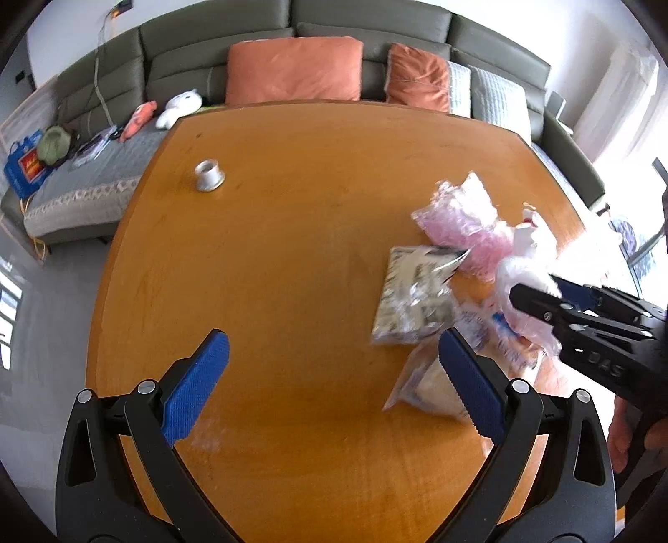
Of the pink wrapper near (467,221) and pixel (336,81), which has the smaller depth? Answer "N/A" if you can't see it. The pink wrapper near (467,221)
Point to a small metal cup. Answer "N/A" if you can't see it. (208,176)
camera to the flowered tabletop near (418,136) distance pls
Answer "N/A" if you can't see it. N/A
The round wooden table near (292,259) and pixel (457,130): which one is nearer to the camera? Answer "N/A" if you can't see it. The round wooden table near (292,259)
At which pixel can you see the silvery printed packet, and how far away, in inches? Answer "N/A" if you can't see it. (413,301), 6.8 in
